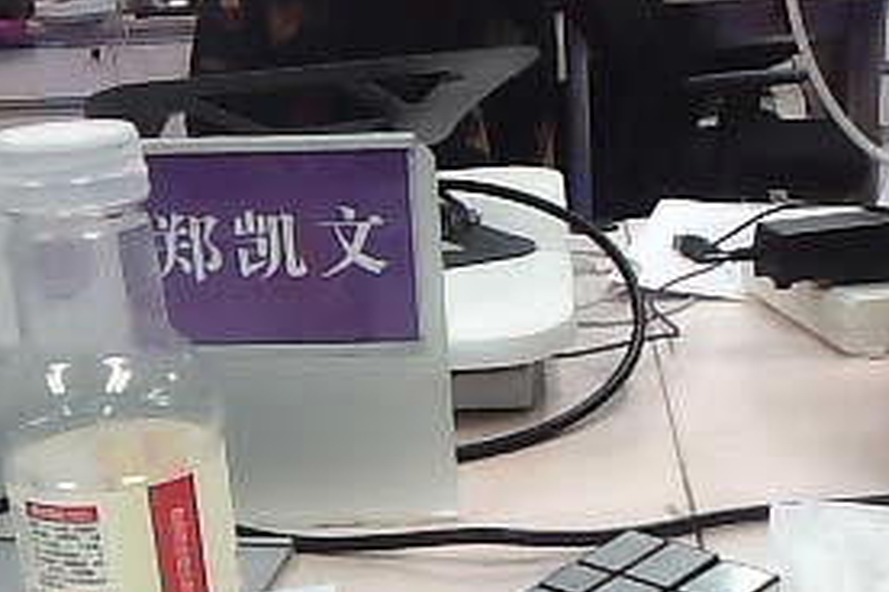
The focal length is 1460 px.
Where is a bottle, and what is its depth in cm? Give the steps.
Location: (111, 410)
Opposite edges: (8, 478), (223, 453)
Size in the image = √((223 − 8)² + (478 − 453)²) = 216 px
Actual size ≈ 6.0 cm
Distance from the camera = focal length × actual size / size in the image = 1460 × 6.0 / 216 = 40.6 cm
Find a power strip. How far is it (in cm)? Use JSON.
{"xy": [861, 320], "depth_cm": 82.5}
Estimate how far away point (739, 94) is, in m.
3.56
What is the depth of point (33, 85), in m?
3.56
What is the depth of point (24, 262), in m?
0.40
